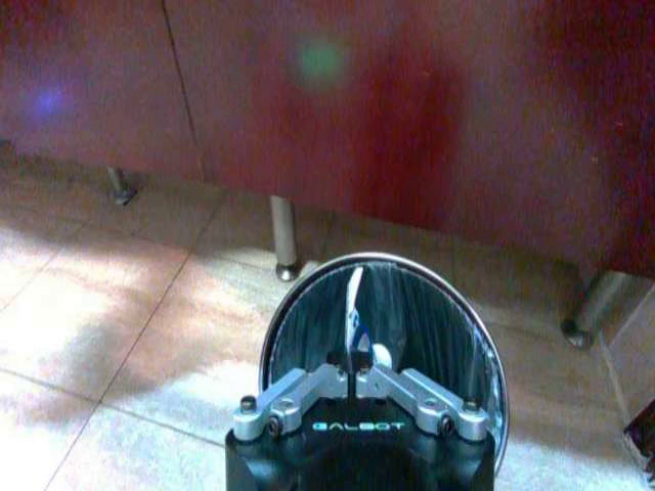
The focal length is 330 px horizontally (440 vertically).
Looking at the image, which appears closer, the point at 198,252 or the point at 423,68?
the point at 423,68

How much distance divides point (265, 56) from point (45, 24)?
36.2 centimetres

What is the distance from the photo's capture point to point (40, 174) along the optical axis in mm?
1036

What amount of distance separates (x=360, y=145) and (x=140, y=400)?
58.1 centimetres

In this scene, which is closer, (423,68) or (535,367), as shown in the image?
(423,68)

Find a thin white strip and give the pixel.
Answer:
[353, 299]

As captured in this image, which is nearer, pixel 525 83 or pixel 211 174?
pixel 525 83

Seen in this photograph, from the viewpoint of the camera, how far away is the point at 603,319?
1.961ft

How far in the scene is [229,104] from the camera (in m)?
0.512

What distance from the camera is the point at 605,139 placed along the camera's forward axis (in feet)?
1.330

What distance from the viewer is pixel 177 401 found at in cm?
67.7

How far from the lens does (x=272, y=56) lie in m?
0.455

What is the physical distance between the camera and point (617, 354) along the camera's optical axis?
59.9cm

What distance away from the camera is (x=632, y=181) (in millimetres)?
422

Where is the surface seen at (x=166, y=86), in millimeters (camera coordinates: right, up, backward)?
(-255, 194, -520)

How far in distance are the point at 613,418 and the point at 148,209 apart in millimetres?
1130

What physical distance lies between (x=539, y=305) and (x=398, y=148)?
0.480m

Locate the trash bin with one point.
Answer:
[465, 339]

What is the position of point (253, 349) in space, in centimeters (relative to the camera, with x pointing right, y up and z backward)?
(-16.7, -16.2, -73.2)
